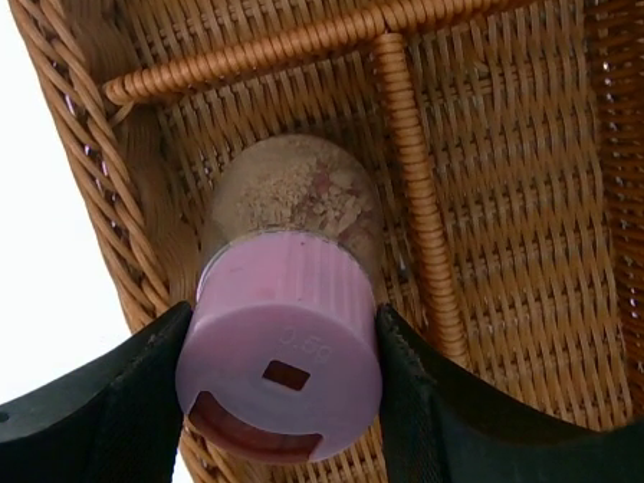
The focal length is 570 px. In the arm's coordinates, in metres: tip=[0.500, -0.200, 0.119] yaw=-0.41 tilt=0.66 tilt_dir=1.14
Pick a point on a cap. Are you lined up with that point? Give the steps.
Cap: at (279, 362)
Going straight down, the gripper lands at: (281, 309)
Error right in the picture ≈ 0.001 m
Error up in the picture ≈ -0.001 m
Picture right, in the arm's axes = (cos(yaw), sin(yaw)) = (cos(-0.41), sin(-0.41)) = (0.917, -0.399)
Picture up, in the arm's axes = (-sin(yaw), cos(yaw)) = (0.399, 0.917)
Move = error right * picture right + error up * picture up = 0.001 * (0.917, -0.399) + (-0.001) * (0.399, 0.917) = (0.001, -0.001) m
Target = tip + move = (0.500, -0.200) + (0.001, -0.001) = (0.501, -0.201) m
Length of the move = sqrt(0.001^2 + (-0.001)^2) = 0.001 m
Lined up (within 0.02 m)? 0.001 < 0.02, so yes
